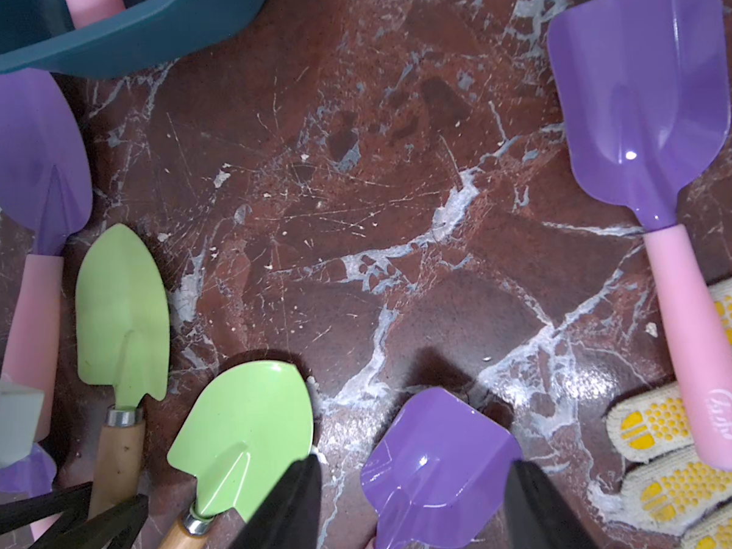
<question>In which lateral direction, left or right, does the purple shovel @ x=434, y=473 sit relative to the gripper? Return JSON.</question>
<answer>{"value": "right"}</answer>
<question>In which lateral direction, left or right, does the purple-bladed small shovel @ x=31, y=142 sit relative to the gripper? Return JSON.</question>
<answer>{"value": "left"}</answer>
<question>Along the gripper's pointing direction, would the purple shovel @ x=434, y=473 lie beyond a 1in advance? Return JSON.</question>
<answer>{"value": true}</answer>
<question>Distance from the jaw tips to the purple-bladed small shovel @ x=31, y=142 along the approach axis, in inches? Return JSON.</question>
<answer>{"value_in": 6.9}</answer>
